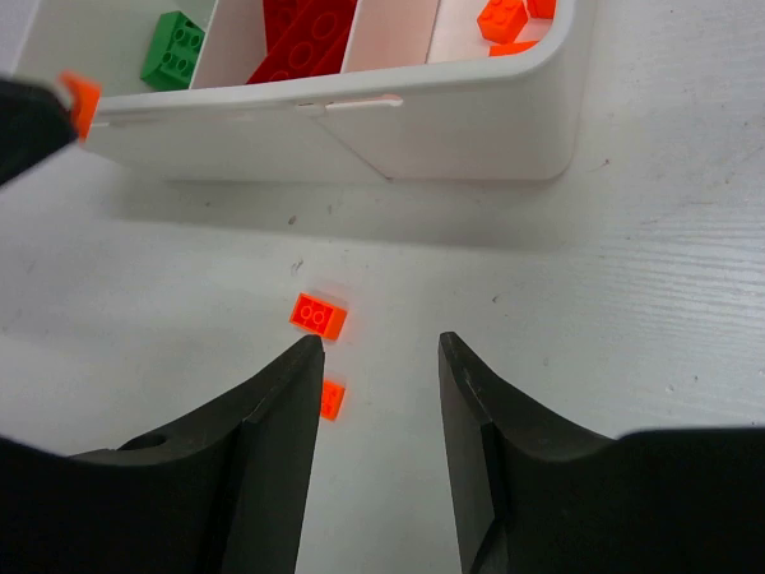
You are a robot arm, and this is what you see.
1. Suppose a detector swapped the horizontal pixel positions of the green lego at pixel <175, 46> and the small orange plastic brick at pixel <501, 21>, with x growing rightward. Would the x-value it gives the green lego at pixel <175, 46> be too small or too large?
too large
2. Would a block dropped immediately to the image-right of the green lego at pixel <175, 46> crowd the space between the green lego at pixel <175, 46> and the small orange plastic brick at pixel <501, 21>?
yes
